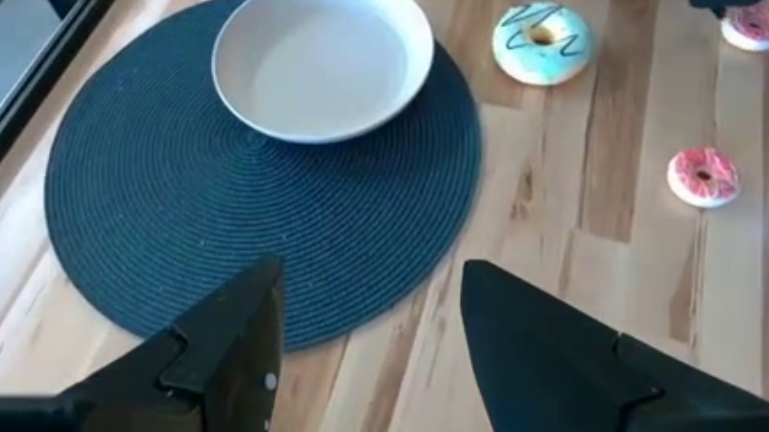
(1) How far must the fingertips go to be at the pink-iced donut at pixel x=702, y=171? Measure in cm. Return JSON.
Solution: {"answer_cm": 42.8}
